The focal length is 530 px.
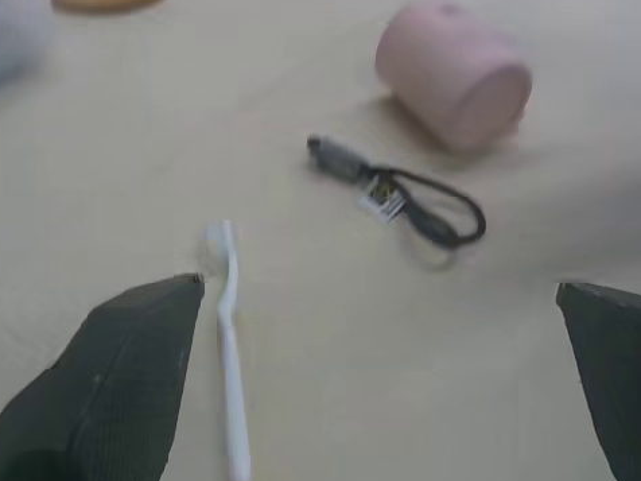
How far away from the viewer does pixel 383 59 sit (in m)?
0.418

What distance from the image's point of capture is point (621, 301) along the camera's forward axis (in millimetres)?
81

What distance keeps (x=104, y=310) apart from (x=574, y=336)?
0.264 feet

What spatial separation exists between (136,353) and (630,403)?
7.1 cm

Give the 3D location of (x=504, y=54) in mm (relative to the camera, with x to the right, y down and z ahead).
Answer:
(127, -129, 365)

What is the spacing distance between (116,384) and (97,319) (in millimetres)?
13

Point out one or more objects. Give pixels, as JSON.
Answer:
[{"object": "mug", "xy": [454, 66]}, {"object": "toothbrush", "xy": [232, 369]}]

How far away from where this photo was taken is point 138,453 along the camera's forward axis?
70mm

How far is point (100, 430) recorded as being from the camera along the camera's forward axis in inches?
2.43

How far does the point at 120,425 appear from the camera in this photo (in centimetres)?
6.6

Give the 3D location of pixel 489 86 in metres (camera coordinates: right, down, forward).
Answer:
(0.117, -0.106, 0.364)

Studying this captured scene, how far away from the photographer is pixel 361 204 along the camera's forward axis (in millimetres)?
365

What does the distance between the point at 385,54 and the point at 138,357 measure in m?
0.385

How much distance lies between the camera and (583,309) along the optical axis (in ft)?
0.303

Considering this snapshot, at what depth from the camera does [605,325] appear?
84 mm
